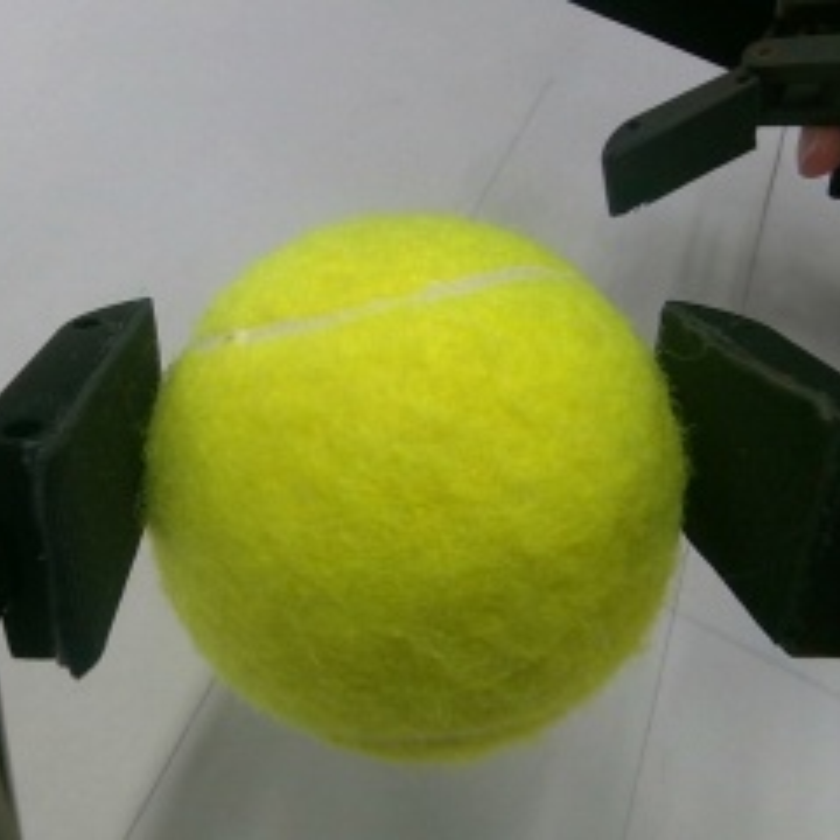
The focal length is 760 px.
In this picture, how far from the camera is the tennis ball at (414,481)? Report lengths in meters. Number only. 0.077
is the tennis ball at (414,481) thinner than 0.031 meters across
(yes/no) no
